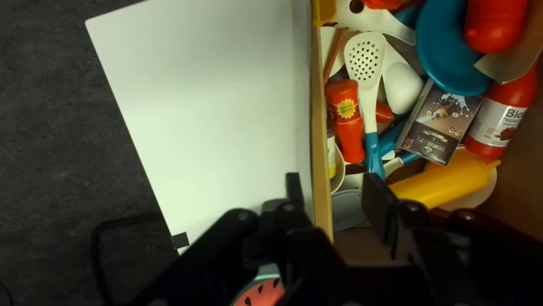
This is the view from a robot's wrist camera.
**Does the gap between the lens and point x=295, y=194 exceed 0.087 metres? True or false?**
True

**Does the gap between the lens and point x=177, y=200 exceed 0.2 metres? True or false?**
True

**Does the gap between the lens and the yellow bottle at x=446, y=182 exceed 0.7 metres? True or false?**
False

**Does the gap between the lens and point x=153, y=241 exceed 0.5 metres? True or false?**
True

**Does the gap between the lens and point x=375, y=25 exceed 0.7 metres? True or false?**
False

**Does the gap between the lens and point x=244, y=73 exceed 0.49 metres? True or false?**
False

